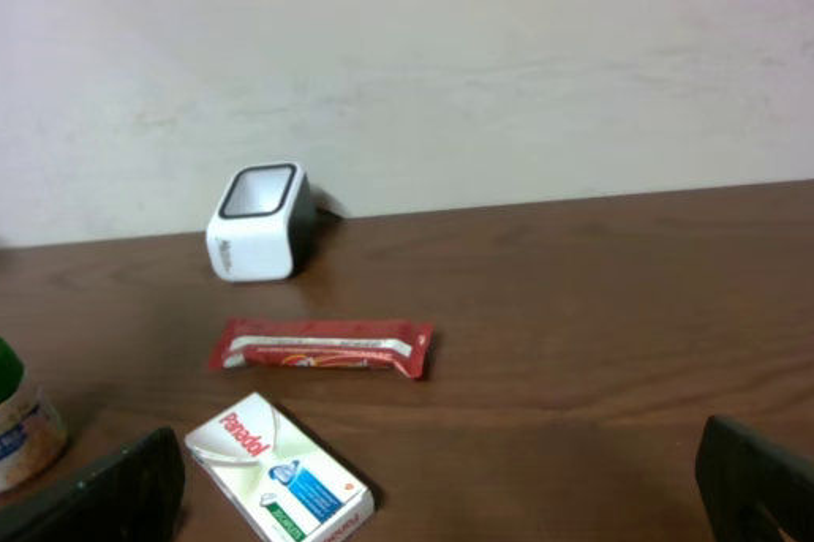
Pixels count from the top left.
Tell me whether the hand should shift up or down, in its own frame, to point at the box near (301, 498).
down
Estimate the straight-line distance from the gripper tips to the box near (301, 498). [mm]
197
